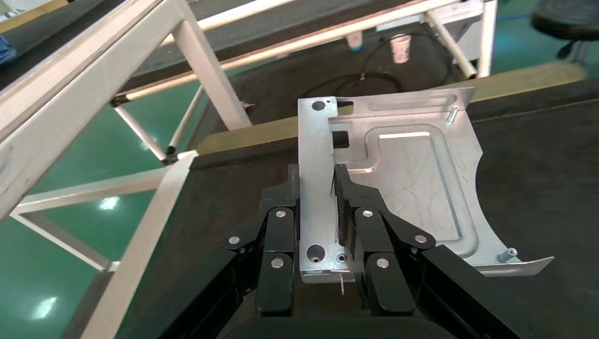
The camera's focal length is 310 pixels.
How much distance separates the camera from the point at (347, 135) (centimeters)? 20.1 cm, roughly.
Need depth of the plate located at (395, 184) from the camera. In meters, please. Approximately 0.181 m.
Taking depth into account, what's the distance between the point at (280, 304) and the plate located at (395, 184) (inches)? Roughly 4.8 in.
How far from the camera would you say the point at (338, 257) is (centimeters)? It's about 14.3 cm away.
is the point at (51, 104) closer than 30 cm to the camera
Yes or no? yes
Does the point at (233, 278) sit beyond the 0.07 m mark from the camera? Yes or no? yes
